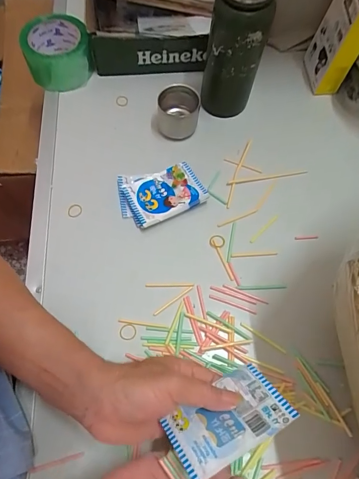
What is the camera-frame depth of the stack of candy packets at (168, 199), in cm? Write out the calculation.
Edge pixels: (121, 209), (206, 189)
Real size across the line of sight ≈ 12.3 cm
Size in the image = √((206 - 121)² + (209 - 189)²) = 87 px
Focal length ≈ 340 px
Depth = focal length × real size / size in the image = 340 × 12.3 / 87 = 48.1 cm
